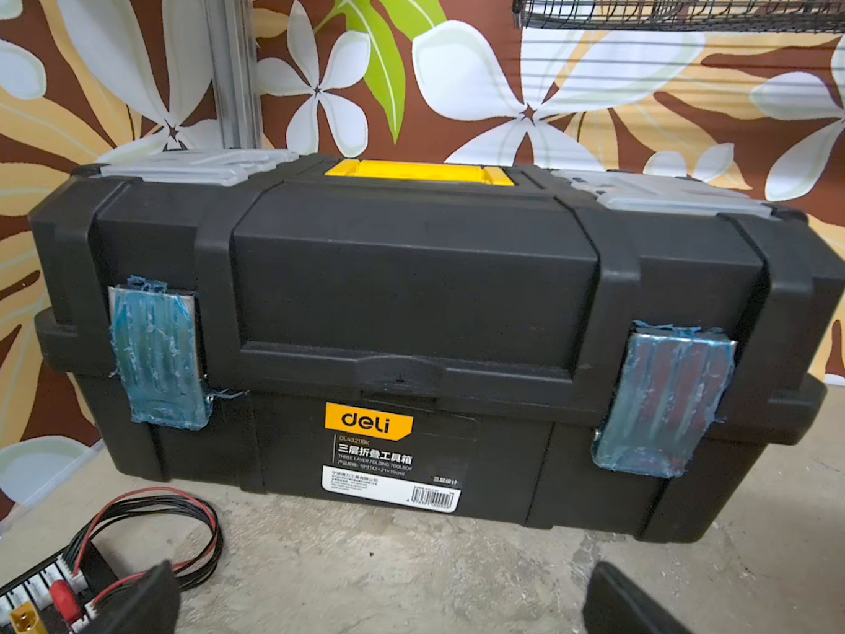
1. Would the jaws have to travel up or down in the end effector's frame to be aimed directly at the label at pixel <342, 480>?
It's down.
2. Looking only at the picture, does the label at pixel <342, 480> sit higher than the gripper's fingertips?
Yes.
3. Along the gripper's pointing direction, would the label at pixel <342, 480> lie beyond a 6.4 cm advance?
yes
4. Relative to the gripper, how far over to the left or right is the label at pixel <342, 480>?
Roughly 2.7 cm to the left.
